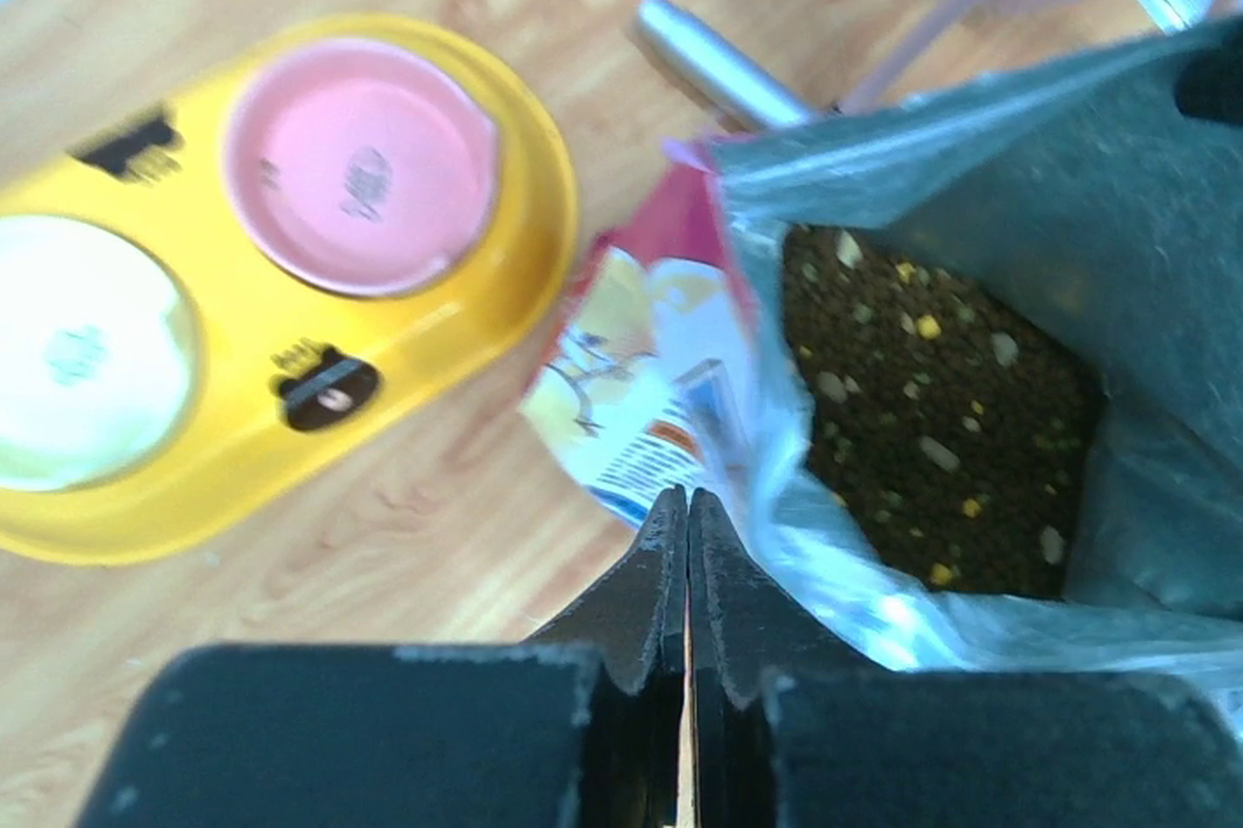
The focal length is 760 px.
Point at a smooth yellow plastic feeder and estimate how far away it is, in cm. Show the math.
Position in the image: (519, 269)
Edge pixels: (137, 120), (328, 463)
Apparent span = sqrt((328 - 137)^2 + (463 - 120)^2) = 393 px
True span ≈ 19.3 cm
Depth = focal length * true span / apparent span = 760 * 19.3 / 393 = 37.3 cm
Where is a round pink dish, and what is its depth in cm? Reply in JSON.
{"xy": [362, 166], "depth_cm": 40.0}
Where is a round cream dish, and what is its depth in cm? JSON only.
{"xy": [58, 348], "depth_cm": 37.3}
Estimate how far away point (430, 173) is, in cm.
40.4
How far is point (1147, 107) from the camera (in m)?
0.19
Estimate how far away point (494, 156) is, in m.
0.39
